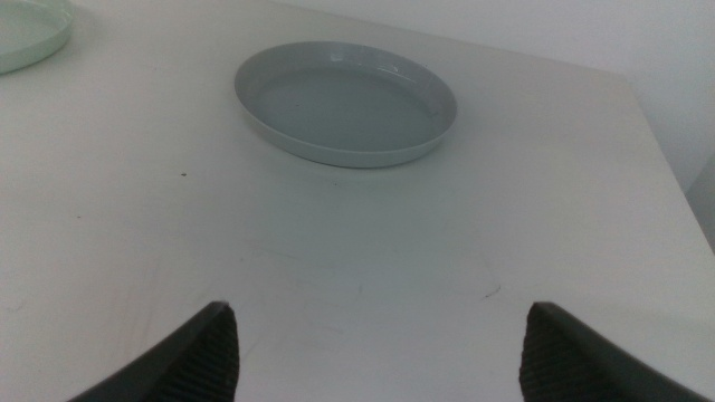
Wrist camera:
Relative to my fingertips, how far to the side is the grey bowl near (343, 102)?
0.7 inches to the left
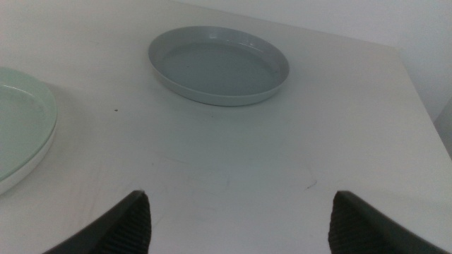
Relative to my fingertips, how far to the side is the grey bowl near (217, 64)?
0.7 inches to the left
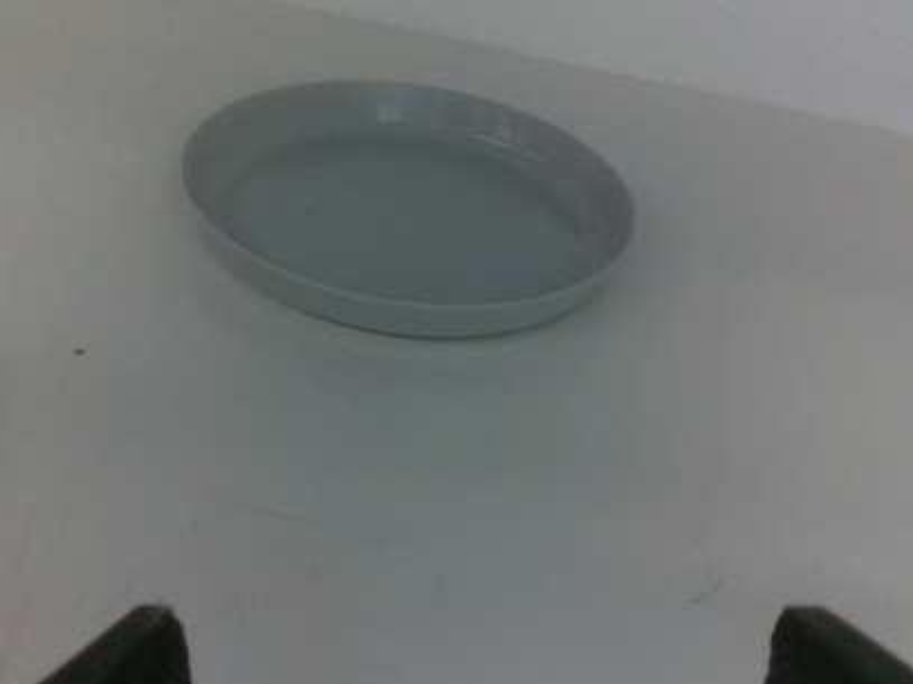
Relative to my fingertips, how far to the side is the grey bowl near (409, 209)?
0.6 inches to the left
